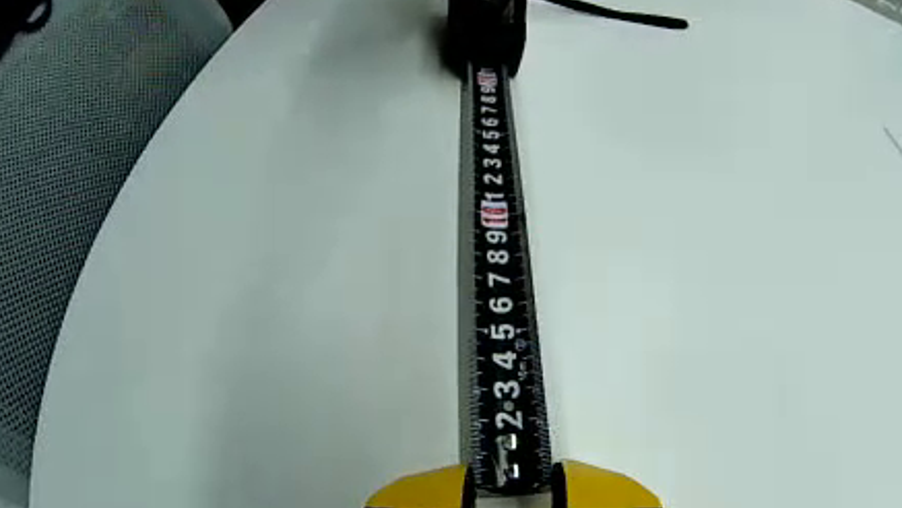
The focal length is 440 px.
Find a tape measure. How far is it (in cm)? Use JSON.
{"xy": [506, 401], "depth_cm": 13.3}
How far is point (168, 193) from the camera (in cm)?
19.6
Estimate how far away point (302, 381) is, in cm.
14.4
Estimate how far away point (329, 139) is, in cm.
21.9
